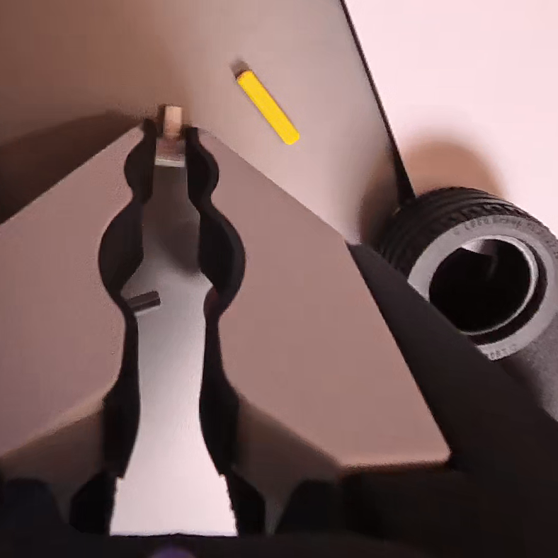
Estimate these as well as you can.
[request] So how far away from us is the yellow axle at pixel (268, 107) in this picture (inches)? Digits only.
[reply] 5.8
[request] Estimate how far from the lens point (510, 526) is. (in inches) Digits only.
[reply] 2.7
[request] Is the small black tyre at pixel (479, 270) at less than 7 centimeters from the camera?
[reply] Nope
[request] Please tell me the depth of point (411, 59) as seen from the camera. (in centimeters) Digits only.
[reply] 15.5
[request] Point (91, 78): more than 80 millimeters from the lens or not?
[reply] Yep
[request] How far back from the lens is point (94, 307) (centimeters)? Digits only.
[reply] 8.0
